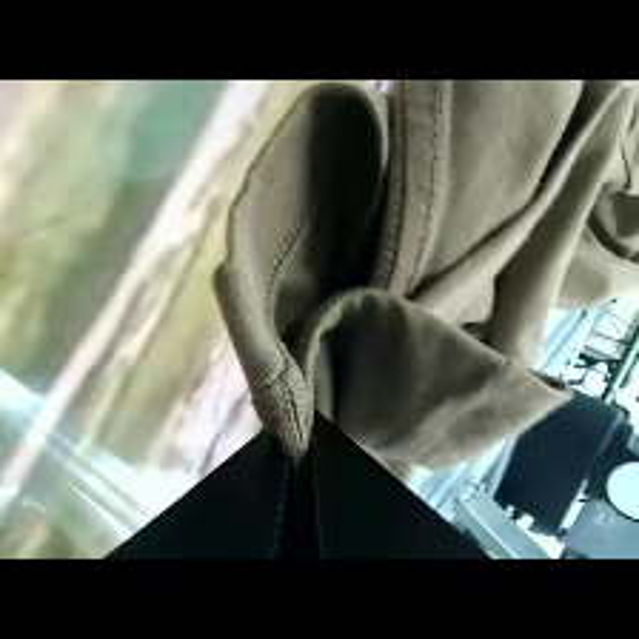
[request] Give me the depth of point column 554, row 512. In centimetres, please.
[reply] That's 66.3 centimetres.
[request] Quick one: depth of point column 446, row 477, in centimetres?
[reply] Roughly 53.5 centimetres from the viewpoint.
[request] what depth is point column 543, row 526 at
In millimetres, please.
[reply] About 706 millimetres.
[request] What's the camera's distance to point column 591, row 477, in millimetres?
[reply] That's 636 millimetres.
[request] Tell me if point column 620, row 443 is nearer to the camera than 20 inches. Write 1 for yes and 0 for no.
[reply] 0
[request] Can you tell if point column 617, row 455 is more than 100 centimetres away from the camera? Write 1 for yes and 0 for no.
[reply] 0
